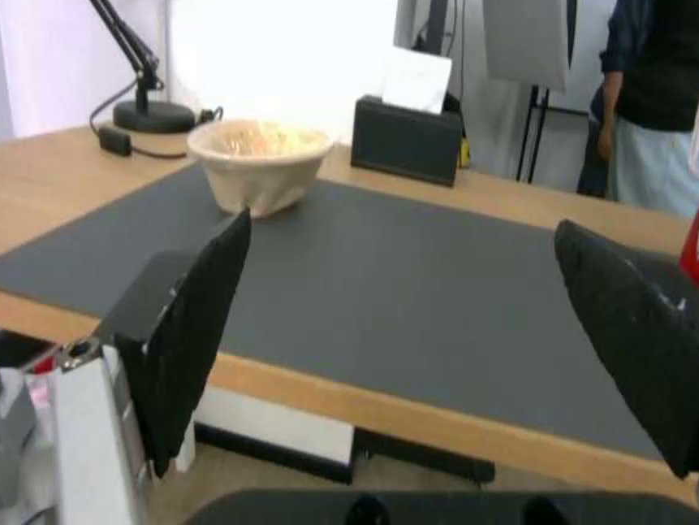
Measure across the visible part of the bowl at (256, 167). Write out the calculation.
Physical span ≈ 13.9 cm
Edges: (202, 166), (318, 169)
Apparent span = √((318 − 202)² + (169 − 166)²) = 116 px
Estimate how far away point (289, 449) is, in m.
1.209
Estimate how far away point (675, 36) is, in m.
1.150
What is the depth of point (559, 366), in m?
0.337
